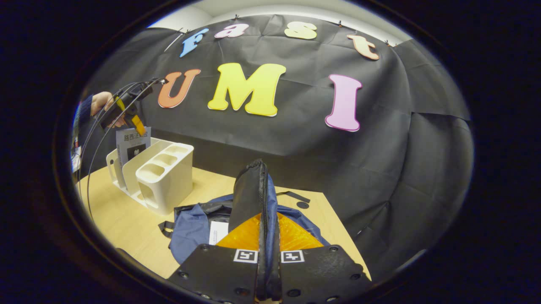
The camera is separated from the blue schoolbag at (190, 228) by 28cm.
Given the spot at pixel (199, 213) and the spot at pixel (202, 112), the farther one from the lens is the spot at pixel (202, 112).
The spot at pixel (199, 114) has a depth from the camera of 63cm.
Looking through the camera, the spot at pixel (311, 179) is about 63cm away.
